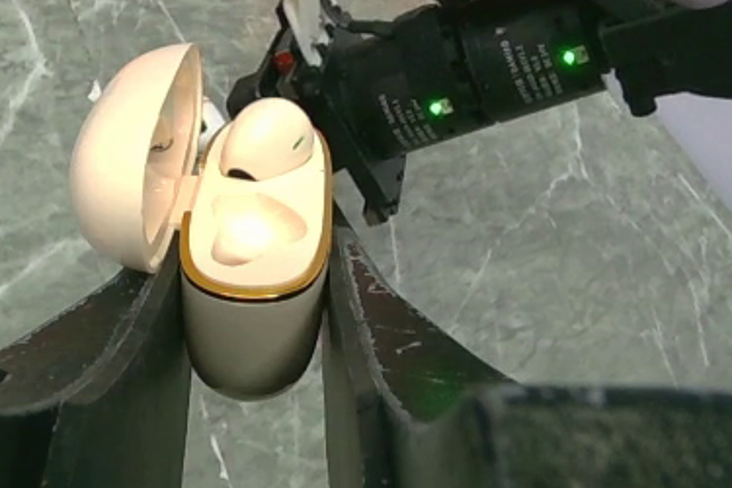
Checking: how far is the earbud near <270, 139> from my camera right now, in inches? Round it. 5 in
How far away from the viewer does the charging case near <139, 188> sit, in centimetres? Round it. 10 cm
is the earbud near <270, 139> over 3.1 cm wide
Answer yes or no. no
